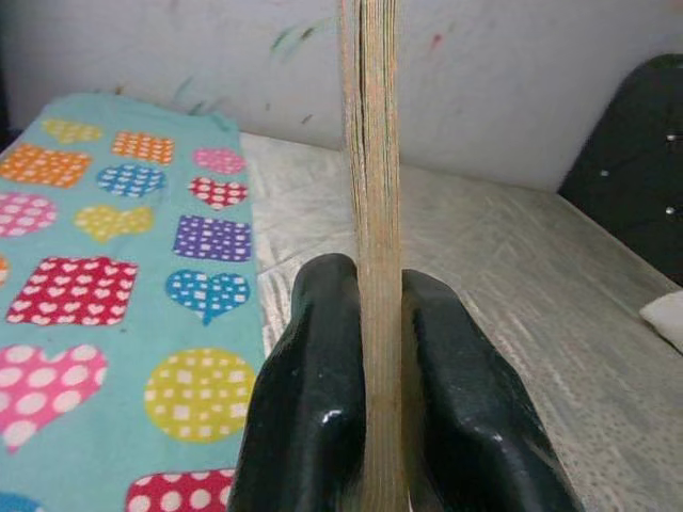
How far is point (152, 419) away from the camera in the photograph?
1.519ft

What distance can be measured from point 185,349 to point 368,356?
1.737ft

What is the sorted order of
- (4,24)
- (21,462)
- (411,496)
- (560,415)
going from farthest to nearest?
(4,24)
(560,415)
(21,462)
(411,496)

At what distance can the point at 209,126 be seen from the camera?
3.799 feet

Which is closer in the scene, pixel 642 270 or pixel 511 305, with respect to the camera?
pixel 511 305

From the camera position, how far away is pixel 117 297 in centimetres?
59.1

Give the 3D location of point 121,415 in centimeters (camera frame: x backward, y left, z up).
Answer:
(-45.8, 24.2, -16.9)

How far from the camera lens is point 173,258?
0.690m

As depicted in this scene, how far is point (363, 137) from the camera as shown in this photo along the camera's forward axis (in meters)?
0.088

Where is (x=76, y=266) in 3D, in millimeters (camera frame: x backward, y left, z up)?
(-616, 390, -14)

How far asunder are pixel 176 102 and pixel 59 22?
29.9 centimetres

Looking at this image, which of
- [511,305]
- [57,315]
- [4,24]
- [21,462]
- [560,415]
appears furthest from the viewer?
[4,24]

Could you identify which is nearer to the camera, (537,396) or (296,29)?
(537,396)

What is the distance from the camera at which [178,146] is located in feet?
3.301

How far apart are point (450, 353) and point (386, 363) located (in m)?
0.015

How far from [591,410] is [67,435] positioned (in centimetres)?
71.3

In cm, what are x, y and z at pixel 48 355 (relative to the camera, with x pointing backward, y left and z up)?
(-49.1, 34.3, -11.3)

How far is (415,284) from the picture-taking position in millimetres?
83

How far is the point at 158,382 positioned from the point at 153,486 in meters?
0.122

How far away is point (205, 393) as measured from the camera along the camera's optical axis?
19.98 inches

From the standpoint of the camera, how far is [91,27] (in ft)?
3.432

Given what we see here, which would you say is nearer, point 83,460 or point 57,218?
point 83,460

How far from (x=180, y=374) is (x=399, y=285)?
1.656ft
